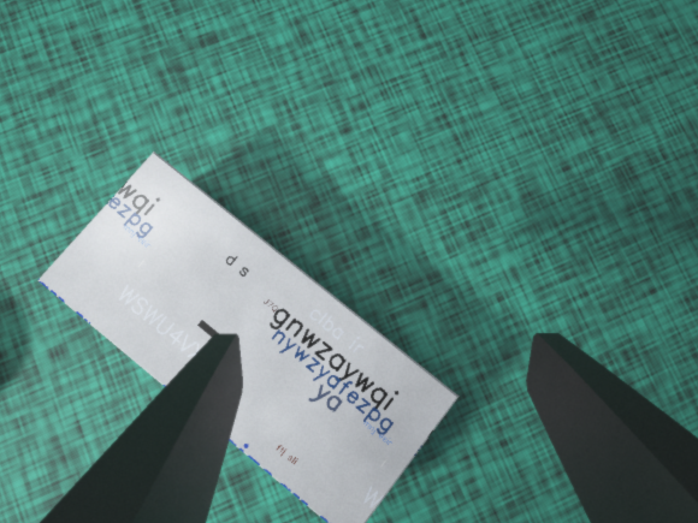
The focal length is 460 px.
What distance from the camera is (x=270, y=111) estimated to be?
251 millimetres

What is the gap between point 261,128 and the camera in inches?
9.84

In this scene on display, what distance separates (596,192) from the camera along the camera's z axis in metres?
0.250

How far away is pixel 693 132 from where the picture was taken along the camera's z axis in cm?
25.5

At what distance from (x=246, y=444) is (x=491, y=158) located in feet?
0.613

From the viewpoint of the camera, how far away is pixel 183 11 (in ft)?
0.840

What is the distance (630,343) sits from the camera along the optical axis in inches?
9.51

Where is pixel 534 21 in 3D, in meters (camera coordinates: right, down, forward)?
(0.106, -0.137, 0.260)

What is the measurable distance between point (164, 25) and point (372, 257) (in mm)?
173

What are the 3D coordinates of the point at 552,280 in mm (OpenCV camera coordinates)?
(108, 10, 244)

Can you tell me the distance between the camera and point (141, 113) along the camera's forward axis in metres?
0.249

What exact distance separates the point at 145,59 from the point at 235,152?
73 mm

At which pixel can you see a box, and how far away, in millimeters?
(293,333), 191 millimeters

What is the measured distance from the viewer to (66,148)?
0.809 feet

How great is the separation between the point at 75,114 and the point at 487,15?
234 millimetres
